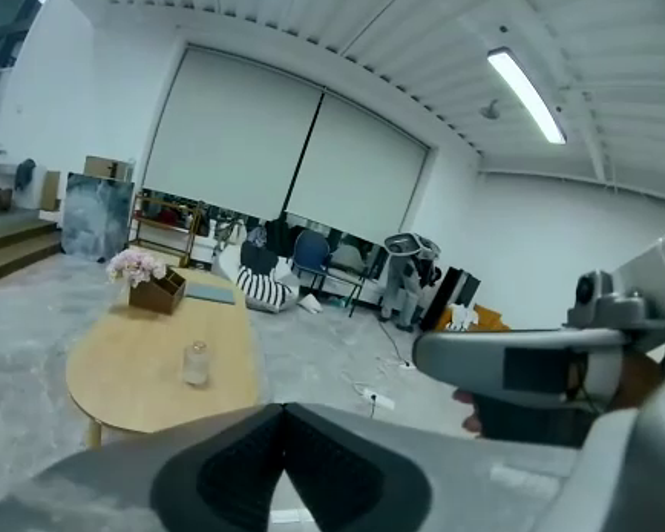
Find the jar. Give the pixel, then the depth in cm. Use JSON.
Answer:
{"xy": [196, 364], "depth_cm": 41.9}

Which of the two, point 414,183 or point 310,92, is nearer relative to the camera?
point 310,92

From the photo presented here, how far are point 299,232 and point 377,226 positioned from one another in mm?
1090

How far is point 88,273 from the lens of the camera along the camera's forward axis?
1.21m

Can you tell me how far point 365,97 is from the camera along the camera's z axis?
8.244 feet

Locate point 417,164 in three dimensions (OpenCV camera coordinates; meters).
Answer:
(1.227, -1.415, 3.205)

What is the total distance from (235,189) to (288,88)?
1346 mm

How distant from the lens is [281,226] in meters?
2.66

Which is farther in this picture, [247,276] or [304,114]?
[304,114]

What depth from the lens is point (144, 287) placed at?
57.4cm

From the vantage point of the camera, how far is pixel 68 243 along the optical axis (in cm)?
126.7

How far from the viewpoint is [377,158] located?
294.5 cm

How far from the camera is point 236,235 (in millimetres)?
2361

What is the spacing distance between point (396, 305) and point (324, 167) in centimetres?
192.4

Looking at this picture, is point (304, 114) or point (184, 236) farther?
point (304, 114)

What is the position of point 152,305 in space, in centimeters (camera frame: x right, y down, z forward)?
(-57.8, 12.4, 59.7)

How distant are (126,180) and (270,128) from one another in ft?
5.43

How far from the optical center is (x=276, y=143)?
243.8 cm
